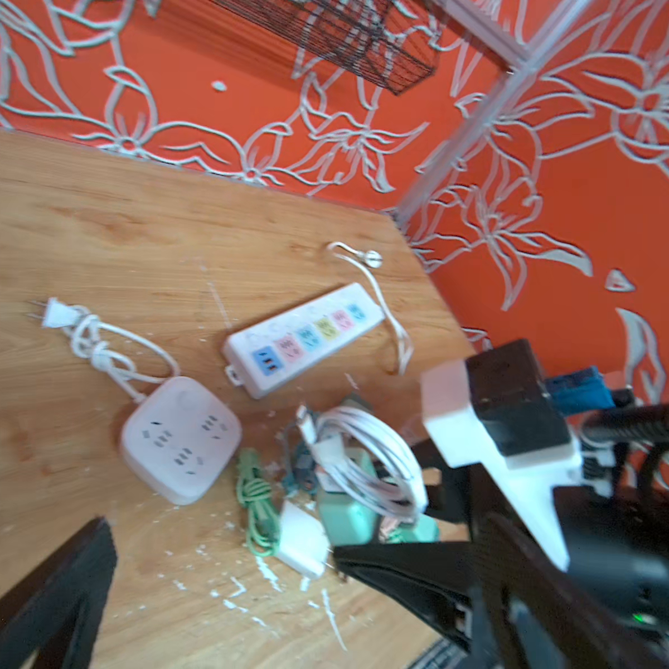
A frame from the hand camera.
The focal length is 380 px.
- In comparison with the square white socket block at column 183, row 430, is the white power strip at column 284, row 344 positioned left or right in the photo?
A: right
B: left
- A
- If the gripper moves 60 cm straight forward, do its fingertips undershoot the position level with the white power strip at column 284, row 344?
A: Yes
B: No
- B
